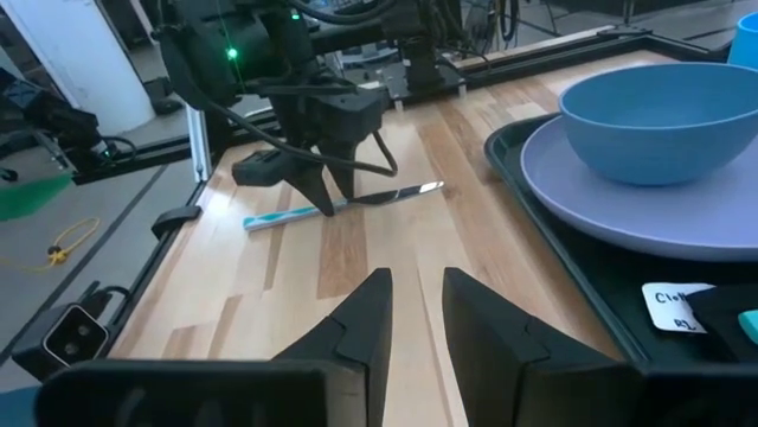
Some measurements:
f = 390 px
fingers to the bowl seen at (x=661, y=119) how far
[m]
0.389 m
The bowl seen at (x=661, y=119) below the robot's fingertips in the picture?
no
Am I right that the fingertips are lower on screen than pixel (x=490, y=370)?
no
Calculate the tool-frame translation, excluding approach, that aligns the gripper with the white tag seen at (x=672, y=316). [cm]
17.3 cm to the right, 8.8 cm down
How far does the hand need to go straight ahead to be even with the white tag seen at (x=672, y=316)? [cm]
10.6 cm
